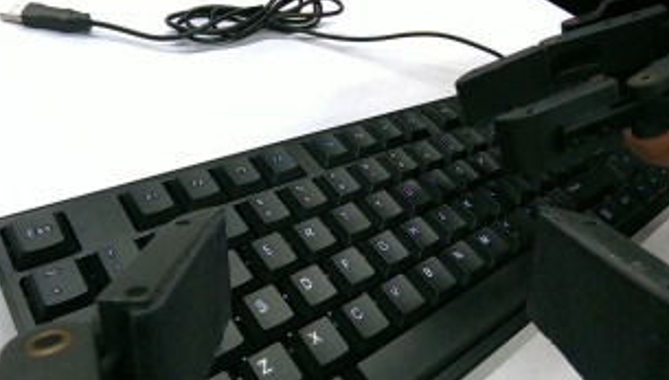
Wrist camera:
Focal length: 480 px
**How far do you reckon the spot at column 257, row 339 is from the spot at column 573, row 36?
Options: 18 centimetres | 10 centimetres | 31 centimetres | 55 centimetres**
18 centimetres

**Find the distance between the spot at column 435, row 115 and the camera.
Options: 88 centimetres | 49 centimetres | 27 centimetres | 158 centimetres**
27 centimetres

**How much farther from the viewer is the spot at column 549, row 190 than the spot at column 336, row 302?
Options: 9 centimetres | 5 centimetres**
9 centimetres

**Give me the range from the camera to the spot at column 279, row 205.
Options: 4 centimetres | 2 centimetres | 19 centimetres | 9 centimetres**
19 centimetres

**Nearer to camera: the spot at column 257, row 339, or the spot at column 441, row 128?
Options: the spot at column 441, row 128 | the spot at column 257, row 339**
the spot at column 257, row 339

